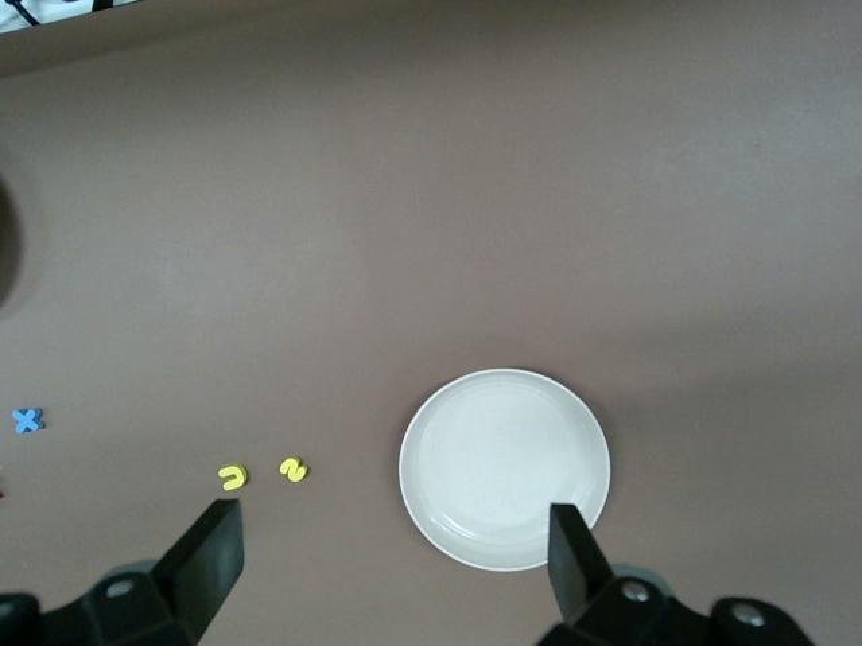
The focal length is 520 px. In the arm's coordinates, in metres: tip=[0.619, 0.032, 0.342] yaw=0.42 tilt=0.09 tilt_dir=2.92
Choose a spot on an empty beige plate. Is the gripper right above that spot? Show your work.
Empty beige plate: pixel (503, 469)
Going straight down, the gripper lands at: (445, 364)
Offset right in the picture: about 0.055 m
Offset up in the picture: about -0.103 m
Picture right, in the arm's axes = (cos(yaw), sin(yaw)) = (cos(0.42), sin(0.42)) = (0.913, 0.408)
Picture up, in the arm's axes = (-sin(yaw), cos(yaw)) = (-0.408, 0.913)
Move = offset right * picture right + offset up * picture up = 0.055 * (0.913, 0.408) + (-0.103) * (-0.408, 0.913) = (0.092, -0.072) m
Goal = tip + move = (0.619, 0.032) + (0.092, -0.072) = (0.711, -0.040) m
Distance to move = sqrt(0.092^2 + (-0.072)^2) = 0.117 m
Lined up (within 0.02 m)? 0.117 >= 0.02, so no
